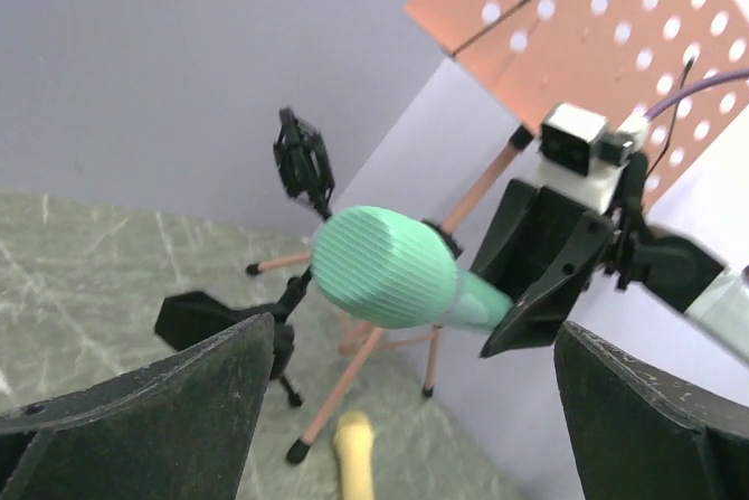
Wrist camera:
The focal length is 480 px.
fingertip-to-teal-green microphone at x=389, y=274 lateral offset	Left by 0.9 cm.
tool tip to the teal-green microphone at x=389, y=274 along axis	2.1 cm.
